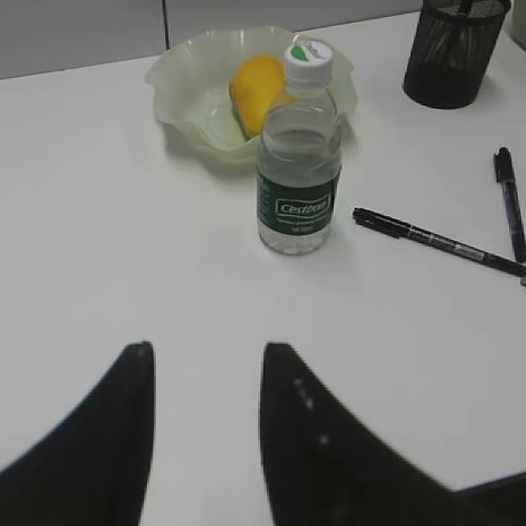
fingertips to the bottle, forward component along the gripper's axis only?
282 millimeters
Can you confirm the bottle lies to the right of the end effector?
yep
